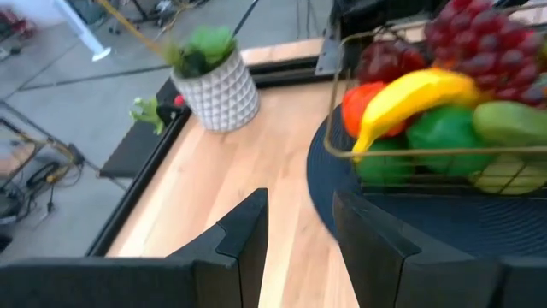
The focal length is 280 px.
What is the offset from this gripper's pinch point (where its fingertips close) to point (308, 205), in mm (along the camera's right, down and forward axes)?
(34, 48, 272)

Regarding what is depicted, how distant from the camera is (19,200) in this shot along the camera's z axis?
83.36 inches

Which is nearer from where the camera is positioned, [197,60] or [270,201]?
[270,201]

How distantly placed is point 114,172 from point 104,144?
1.675 feet

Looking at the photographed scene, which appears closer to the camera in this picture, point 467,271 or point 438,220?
point 467,271

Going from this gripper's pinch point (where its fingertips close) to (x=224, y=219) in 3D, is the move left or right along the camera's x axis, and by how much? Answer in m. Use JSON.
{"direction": "left", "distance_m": 0.025}

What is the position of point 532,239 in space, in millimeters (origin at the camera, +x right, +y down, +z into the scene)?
(258, 83, 275)

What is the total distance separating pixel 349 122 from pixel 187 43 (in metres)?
0.308

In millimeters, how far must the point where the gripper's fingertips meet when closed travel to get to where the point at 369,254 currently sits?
39

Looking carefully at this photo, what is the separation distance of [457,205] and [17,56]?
735.5 centimetres

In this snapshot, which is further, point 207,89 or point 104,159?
point 104,159

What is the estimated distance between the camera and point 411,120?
0.904ft

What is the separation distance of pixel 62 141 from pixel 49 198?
76.2 cm

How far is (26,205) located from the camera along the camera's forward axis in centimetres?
208.0

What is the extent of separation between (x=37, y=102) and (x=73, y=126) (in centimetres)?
134.0

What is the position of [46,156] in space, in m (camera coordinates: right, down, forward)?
(-2.037, 0.003, 2.436)

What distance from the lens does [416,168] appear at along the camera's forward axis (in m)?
0.298

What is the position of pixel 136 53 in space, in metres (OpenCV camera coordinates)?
(-1.815, -1.343, 3.581)

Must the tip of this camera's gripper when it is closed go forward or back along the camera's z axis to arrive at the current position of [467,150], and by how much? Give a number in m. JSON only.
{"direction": "forward", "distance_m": 0.115}

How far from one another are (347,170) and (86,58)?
4897mm

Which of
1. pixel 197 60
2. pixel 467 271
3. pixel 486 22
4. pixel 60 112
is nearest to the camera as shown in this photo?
pixel 467 271

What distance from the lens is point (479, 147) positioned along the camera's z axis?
241 millimetres

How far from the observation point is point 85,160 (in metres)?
2.261

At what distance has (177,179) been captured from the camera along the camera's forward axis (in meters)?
0.498

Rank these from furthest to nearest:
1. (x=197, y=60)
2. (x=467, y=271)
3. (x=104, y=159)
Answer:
(x=104, y=159), (x=197, y=60), (x=467, y=271)

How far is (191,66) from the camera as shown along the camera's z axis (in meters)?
0.449

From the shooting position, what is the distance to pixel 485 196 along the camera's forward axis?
31.4 centimetres
